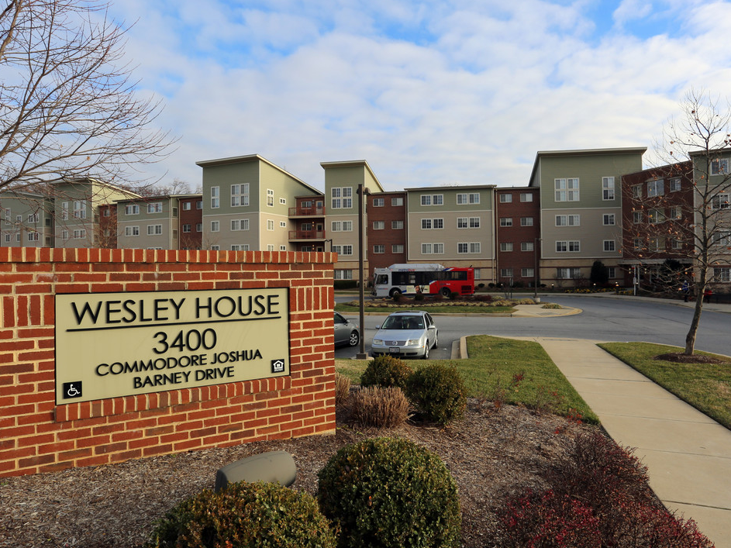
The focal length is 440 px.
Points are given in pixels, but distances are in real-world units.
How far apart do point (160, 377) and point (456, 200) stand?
2038 inches

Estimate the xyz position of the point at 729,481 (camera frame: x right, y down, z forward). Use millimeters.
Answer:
(4072, 2321, 4703)

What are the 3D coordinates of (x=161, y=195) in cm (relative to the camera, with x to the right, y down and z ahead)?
(-545, -210, 1202)

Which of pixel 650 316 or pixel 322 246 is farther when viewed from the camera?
pixel 322 246

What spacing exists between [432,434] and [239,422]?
238 centimetres

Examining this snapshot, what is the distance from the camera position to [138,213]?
196 ft

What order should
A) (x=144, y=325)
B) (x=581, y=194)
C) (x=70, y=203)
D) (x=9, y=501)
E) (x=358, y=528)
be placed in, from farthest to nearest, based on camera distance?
1. (x=581, y=194)
2. (x=70, y=203)
3. (x=144, y=325)
4. (x=9, y=501)
5. (x=358, y=528)

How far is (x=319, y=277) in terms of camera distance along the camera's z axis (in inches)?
212

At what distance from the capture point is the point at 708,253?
12145mm

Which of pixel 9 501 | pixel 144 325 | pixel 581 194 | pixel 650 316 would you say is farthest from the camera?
pixel 581 194

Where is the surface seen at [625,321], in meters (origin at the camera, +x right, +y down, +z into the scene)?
(13.58, 2.46, 22.21)

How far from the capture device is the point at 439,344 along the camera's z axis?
16365 millimetres

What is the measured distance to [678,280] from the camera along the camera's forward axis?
1212 centimetres

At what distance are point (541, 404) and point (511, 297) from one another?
34.6m

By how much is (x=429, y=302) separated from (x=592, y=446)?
29.3 meters

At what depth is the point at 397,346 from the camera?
12.7 m

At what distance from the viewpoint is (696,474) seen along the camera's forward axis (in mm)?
4852

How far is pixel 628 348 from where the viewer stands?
13.0 m

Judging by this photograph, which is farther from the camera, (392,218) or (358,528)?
(392,218)

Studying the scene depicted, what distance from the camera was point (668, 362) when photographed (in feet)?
36.0

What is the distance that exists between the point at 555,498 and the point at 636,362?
9.40m

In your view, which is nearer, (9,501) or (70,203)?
(9,501)

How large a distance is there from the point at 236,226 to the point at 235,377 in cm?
5248
